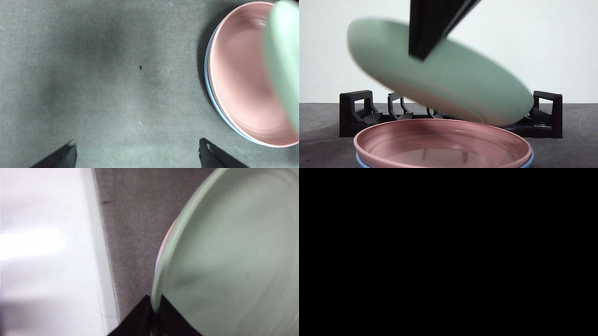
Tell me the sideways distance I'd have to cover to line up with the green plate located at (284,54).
Right 143 millimeters.

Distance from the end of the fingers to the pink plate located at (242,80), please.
262 millimeters.

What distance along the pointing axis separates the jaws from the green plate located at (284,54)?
124 millimeters.

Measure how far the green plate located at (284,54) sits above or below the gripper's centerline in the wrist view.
Up 23 millimeters.

